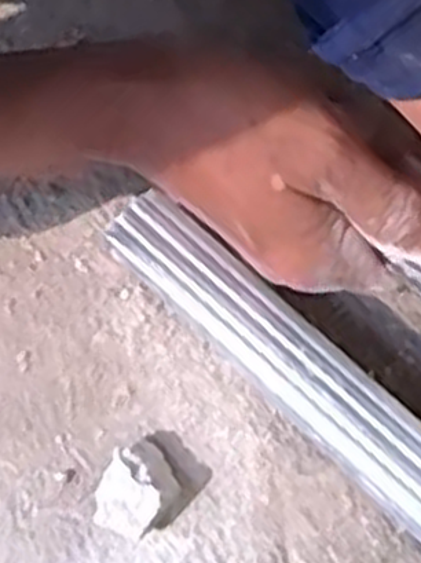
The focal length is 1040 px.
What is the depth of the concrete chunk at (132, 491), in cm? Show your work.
Opposite edges: (156, 444), (111, 533)
True size ≈ 3.9 cm
Size in pixels = √((156 − 111)² + (533 − 444)²) = 100 px
Depth = focal length × true size / size in pixels = 1040 × 3.9 / 100 = 40.6 cm
